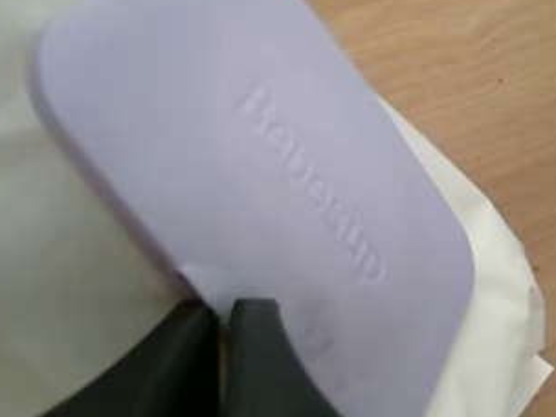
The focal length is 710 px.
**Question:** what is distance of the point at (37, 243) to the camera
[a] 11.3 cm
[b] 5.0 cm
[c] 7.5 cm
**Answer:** a

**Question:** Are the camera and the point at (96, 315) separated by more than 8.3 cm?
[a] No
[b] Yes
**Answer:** b

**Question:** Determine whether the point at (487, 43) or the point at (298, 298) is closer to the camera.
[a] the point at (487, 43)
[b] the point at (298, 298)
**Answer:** b

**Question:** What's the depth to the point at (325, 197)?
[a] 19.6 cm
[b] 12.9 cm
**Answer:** b

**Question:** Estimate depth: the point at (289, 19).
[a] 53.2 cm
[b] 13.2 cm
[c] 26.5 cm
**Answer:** b

